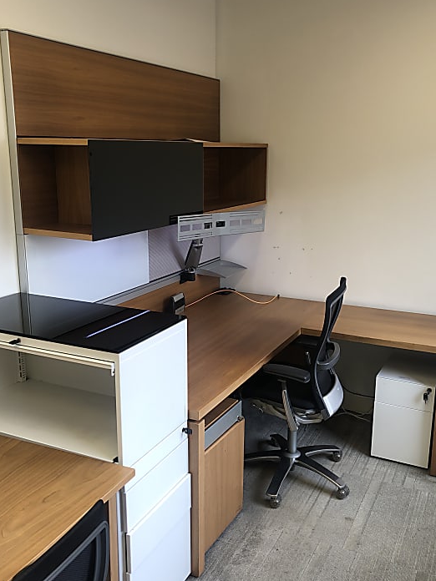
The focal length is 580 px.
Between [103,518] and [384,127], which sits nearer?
[103,518]

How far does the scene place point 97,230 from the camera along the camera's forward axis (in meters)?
2.12

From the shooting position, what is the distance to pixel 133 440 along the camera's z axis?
1817 millimetres

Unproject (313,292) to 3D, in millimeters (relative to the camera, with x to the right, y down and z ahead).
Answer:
(598, 13, 3594)

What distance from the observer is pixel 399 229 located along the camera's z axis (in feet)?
10.8

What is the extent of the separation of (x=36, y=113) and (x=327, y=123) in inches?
68.9

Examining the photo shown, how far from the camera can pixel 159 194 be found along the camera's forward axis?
2.45 m

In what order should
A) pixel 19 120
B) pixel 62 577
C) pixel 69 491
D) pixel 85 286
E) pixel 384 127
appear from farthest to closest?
pixel 384 127, pixel 85 286, pixel 19 120, pixel 69 491, pixel 62 577

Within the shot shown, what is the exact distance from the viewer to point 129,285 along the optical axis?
2926 millimetres

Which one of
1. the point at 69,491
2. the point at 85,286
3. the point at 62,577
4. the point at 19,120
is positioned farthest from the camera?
the point at 85,286

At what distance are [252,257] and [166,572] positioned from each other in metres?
2.11

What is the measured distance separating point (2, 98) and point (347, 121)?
1.93 meters

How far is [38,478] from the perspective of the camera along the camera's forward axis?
174 cm

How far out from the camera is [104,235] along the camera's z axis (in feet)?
7.07

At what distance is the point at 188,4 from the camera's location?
3206mm

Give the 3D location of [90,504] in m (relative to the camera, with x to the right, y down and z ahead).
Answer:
(-0.35, 0.59, 1.61)

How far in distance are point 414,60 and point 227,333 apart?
178 centimetres

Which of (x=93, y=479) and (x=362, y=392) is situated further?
(x=362, y=392)

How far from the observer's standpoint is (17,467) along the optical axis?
5.90 ft

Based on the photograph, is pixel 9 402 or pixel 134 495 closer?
pixel 134 495

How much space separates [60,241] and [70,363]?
0.53 meters

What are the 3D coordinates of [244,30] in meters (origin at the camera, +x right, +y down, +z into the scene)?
(0.16, -1.55, 3.45)

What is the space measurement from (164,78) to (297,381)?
1.69 m
